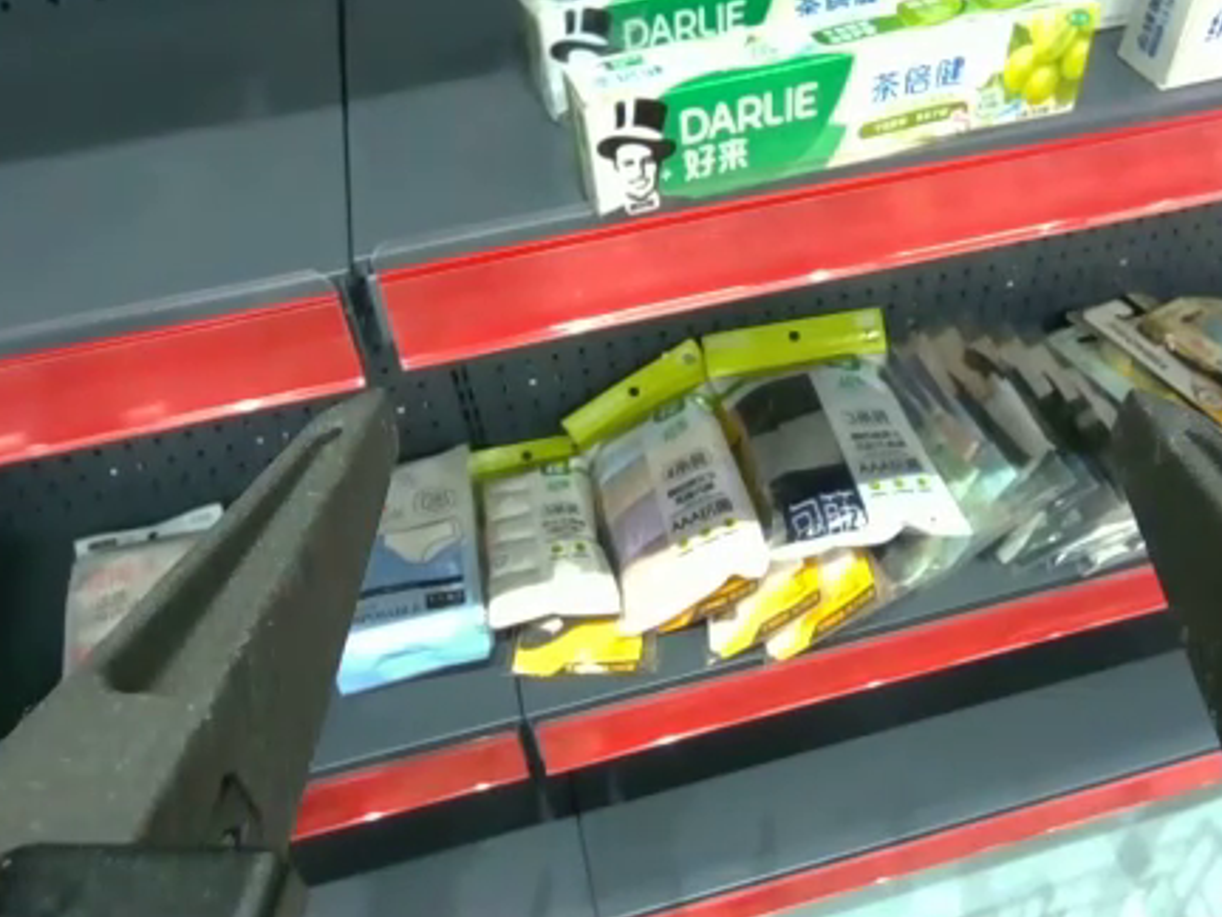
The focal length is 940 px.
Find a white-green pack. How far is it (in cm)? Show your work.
Pixel: (711, 117)
Endpoints: (825, 27), (855, 159)
Apparent span = sqrt((855 - 825)**2 + (159 - 27)**2) = 135 px
Physical span ~ 5.3 cm
Depth = focal length * physical span / apparent span = 940 * 5.3 / 135 = 36.9 cm
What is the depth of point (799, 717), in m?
1.009
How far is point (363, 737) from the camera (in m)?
0.687
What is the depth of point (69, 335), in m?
0.361
